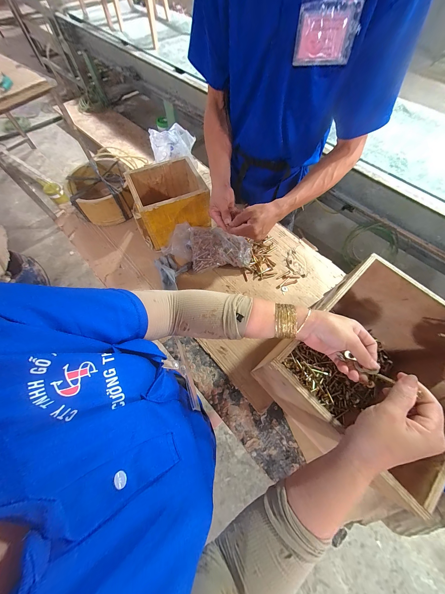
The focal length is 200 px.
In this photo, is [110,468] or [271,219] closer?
[110,468]

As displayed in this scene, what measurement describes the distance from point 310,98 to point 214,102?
0.923ft

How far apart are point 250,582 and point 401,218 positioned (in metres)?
1.557

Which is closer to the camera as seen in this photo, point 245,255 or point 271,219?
point 271,219

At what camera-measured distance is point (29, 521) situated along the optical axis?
108 mm

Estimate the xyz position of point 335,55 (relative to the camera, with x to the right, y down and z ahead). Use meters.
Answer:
(0.222, -0.472, 0.398)

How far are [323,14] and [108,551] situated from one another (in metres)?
0.761

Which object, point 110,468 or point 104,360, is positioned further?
point 104,360

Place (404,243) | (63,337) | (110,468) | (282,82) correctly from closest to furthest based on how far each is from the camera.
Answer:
(110,468) → (63,337) → (282,82) → (404,243)

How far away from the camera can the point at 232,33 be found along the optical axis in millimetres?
465

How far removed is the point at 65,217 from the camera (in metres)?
0.771

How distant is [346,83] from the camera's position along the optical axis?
0.431m

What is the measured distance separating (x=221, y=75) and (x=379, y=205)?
3.733ft

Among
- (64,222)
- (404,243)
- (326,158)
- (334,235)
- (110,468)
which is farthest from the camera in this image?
(334,235)

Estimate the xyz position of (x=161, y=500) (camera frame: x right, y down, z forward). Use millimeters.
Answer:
(-53, 174, 174)

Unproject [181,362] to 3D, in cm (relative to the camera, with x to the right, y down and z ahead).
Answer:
(-11.2, 18.0, 55.7)

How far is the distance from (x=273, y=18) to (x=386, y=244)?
175.0 centimetres

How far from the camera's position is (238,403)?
51.6 cm

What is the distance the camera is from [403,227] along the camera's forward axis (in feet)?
3.861

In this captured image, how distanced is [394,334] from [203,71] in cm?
88.0

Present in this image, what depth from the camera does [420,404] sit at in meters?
0.234

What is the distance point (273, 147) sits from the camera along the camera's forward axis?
1.943ft

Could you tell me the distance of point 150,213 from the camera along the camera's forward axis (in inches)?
22.29
